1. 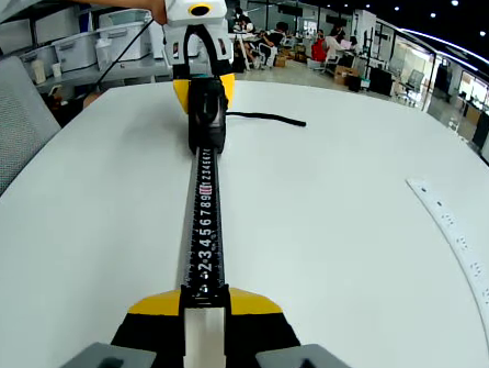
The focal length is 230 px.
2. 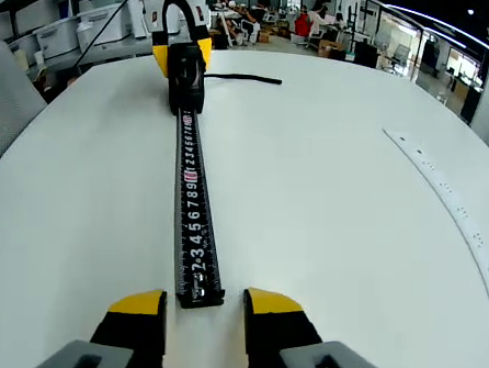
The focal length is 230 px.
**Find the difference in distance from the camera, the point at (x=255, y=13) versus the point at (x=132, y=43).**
2.775 m

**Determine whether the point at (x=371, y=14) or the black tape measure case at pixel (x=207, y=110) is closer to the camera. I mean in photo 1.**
The black tape measure case at pixel (x=207, y=110)

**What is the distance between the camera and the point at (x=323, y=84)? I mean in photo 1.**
3.713 m

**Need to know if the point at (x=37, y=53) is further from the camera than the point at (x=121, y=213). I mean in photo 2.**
Yes

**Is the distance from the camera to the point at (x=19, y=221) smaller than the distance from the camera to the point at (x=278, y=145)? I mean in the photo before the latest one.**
Yes

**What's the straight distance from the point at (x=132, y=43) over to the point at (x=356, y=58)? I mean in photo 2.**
4.556 m

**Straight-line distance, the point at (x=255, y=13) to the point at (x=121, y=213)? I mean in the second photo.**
4.892 m

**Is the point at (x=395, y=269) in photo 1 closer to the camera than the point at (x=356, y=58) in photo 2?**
Yes

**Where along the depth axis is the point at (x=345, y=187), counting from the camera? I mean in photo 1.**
0.263 m

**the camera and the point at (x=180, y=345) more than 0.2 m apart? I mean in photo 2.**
No

